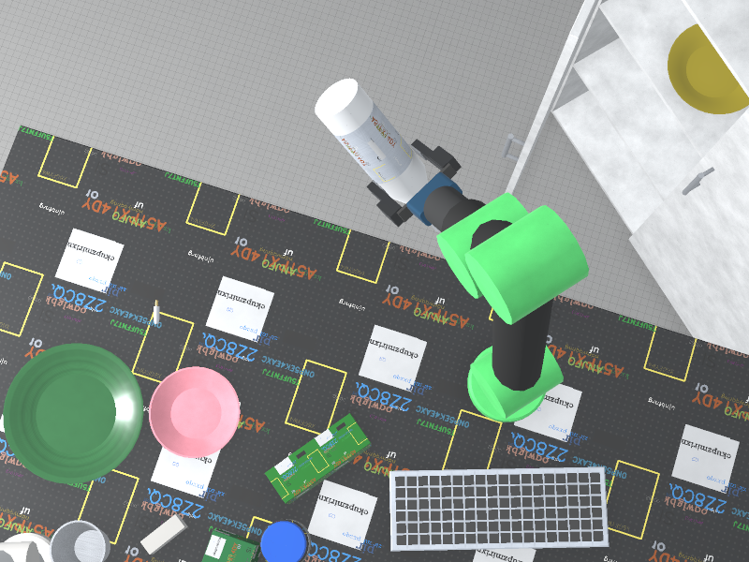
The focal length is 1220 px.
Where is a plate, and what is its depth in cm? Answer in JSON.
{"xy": [194, 412], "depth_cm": 205.1}
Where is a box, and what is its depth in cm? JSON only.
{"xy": [318, 459], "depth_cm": 193.9}
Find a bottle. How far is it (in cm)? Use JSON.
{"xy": [372, 140], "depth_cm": 178.7}
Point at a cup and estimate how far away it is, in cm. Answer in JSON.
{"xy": [79, 543], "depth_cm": 200.9}
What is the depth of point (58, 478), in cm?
201.3
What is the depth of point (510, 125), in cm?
299.5
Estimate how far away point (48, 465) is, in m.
2.023
